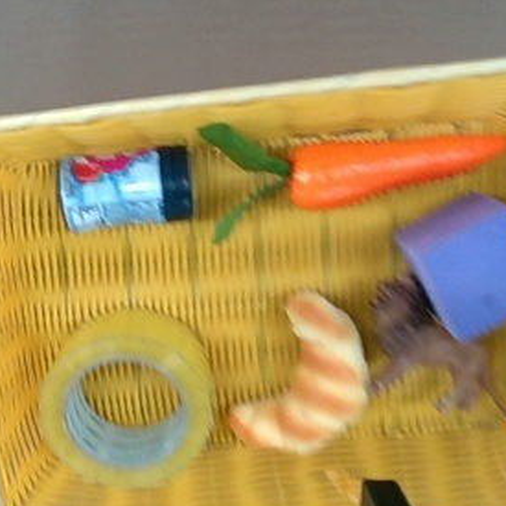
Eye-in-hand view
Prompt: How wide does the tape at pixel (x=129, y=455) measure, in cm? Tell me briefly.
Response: 10.8 cm, roughly.

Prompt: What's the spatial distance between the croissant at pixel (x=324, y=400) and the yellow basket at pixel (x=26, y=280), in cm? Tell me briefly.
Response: Estimated: 21.6 cm.

